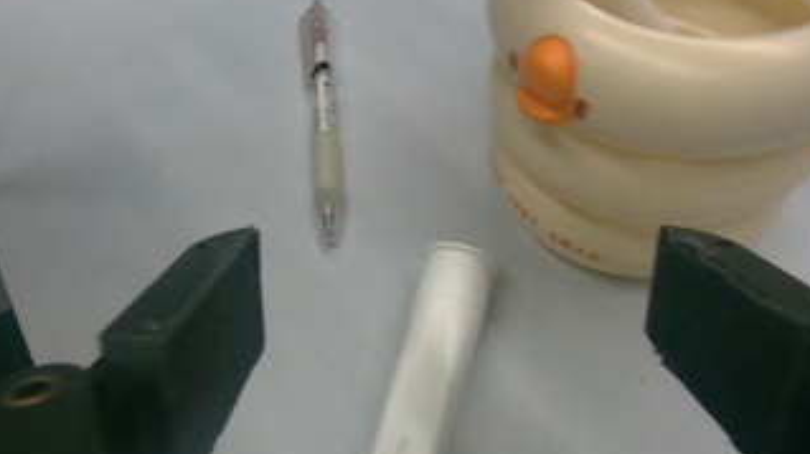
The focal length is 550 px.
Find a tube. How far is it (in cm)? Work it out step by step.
Position in the image: (427, 386)
Endpoints: (392, 381), (458, 399)
Size in the image = sqrt((458 - 392)^2 + (399 - 381)^2) = 68 px
True size ≈ 2.1 cm
Distance = focal length * true size / size in the image = 550 * 2.1 / 68 = 17.0 cm
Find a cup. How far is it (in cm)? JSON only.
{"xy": [707, 87], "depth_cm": 11.5}
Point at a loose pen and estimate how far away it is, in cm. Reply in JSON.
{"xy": [323, 120], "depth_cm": 24.2}
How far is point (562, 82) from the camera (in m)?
0.13
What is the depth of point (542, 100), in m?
0.13
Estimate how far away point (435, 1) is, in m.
0.29
